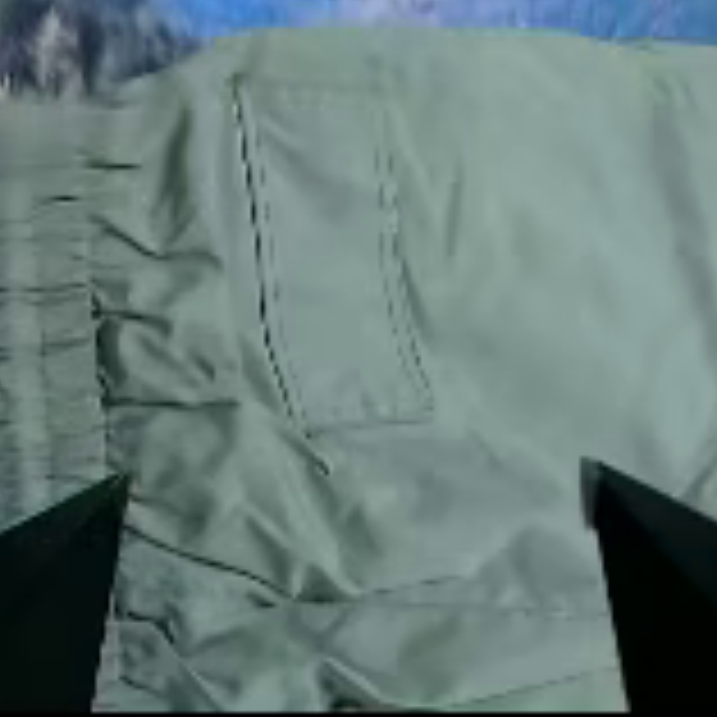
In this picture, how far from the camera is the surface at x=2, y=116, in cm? Around 33.3 centimeters
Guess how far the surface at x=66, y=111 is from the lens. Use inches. Around 13.5 inches
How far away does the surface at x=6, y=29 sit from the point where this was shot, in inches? Around 13.5 inches
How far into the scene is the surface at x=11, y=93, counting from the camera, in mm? Around 340 millimeters
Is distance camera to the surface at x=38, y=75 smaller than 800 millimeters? Yep
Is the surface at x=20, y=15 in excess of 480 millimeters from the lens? Nope
